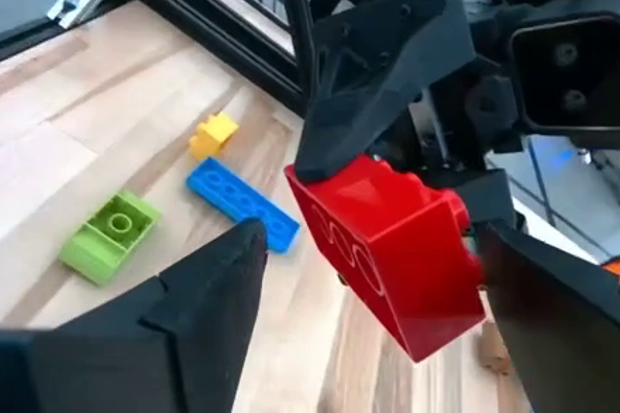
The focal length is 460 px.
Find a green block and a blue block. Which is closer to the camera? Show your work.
Green block: at (102, 244), depth ≈ 27.1 cm
Blue block: at (212, 181), depth ≈ 36.0 cm
Depths: 27.1 < 36.0
Answer: green block
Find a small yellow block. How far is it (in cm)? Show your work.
Location: (214, 130)
Opposite edges: (192, 154), (229, 117)
Apparent size = √((229 − 192)² + (154 − 117)²) = 52 px
Physical size ≈ 4.4 cm
Depth = focal length × physical size ÷ apparent size = 460 × 4.4 ÷ 52 = 38.9 cm
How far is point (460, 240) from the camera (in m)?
0.09
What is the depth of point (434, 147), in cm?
19.2
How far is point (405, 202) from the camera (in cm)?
9.6
